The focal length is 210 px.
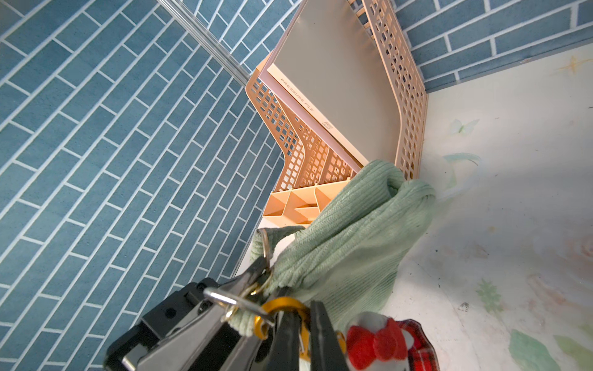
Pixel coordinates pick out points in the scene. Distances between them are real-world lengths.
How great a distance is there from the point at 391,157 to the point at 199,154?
0.555m

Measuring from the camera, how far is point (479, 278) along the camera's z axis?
0.877ft

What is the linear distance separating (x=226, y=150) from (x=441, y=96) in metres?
0.612

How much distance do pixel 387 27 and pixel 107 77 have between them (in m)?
0.635

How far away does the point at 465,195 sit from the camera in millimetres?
325

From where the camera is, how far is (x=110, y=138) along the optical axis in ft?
1.684

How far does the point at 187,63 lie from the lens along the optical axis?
2.032 ft

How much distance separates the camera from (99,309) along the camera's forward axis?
50.5 centimetres

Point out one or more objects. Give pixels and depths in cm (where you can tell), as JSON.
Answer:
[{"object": "orange carabiner", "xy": [282, 304], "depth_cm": 8.9}, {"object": "bag", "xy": [353, 231]}, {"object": "decoration", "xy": [381, 340]}]

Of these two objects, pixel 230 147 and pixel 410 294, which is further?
pixel 230 147

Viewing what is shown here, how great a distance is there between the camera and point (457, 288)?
27.7 cm

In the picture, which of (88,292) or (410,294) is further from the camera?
(88,292)

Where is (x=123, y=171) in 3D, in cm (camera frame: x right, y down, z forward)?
(-45.0, -5.1, 53.1)

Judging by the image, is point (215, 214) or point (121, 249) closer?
point (121, 249)

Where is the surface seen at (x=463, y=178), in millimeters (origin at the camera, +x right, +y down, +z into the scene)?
(267, -22, 339)

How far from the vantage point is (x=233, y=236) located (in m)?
0.726

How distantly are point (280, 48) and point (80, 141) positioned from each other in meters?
0.541

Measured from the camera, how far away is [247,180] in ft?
2.484
